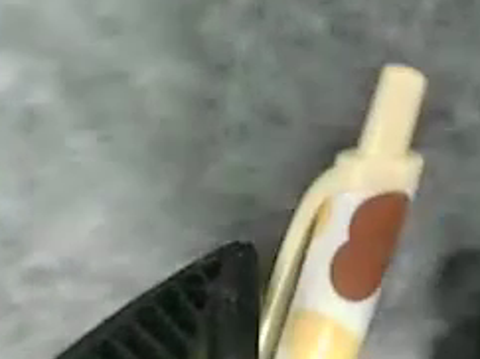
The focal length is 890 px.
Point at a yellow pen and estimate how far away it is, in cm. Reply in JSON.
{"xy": [338, 249], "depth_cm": 11.4}
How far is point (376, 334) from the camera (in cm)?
12.5
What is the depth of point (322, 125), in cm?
11.7
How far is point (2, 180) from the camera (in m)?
0.123
